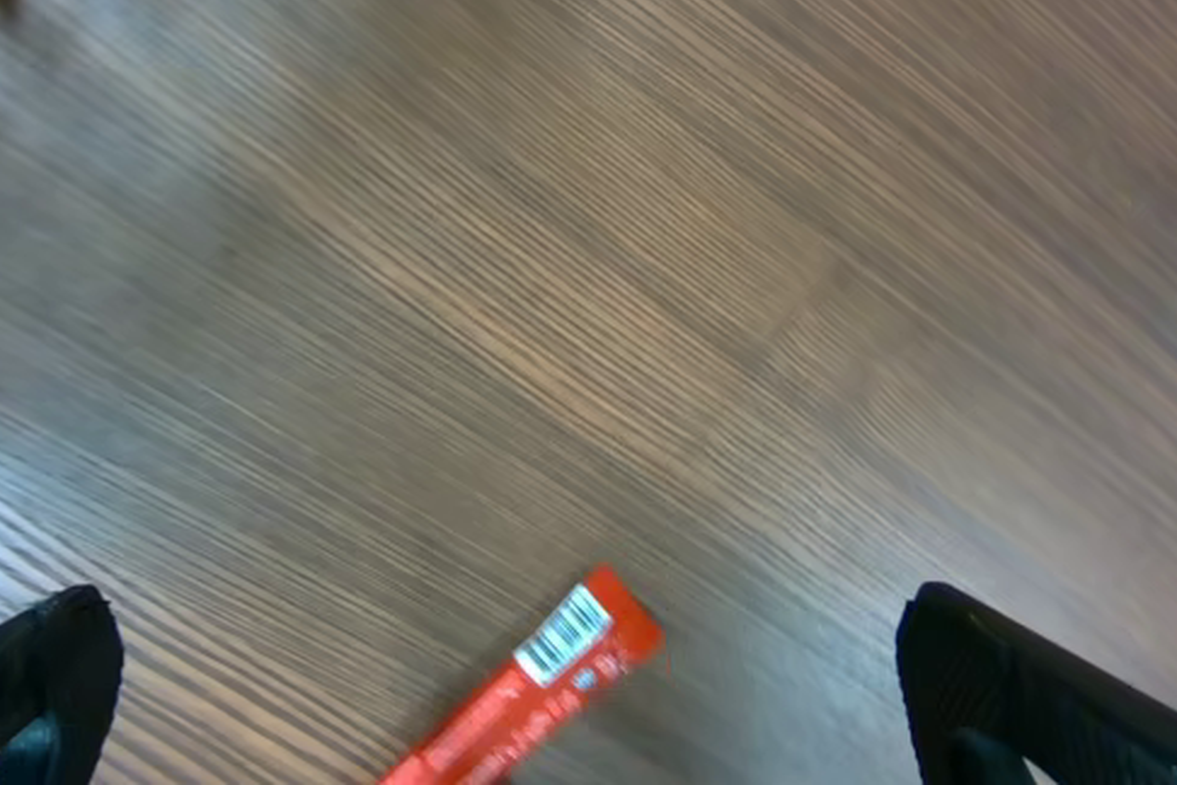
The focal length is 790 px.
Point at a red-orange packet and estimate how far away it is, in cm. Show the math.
Location: (594, 640)
Opposite edges: (494, 674), (547, 734)
Size in pixels = √((547 − 494)² + (734 − 674)²) = 80 px
True size ≈ 2.8 cm
Depth = focal length × true size / size in pixels = 790 × 2.8 / 80 = 27.6 cm
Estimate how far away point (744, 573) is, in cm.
27.5
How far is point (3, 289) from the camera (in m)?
0.234
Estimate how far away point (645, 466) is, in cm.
26.6
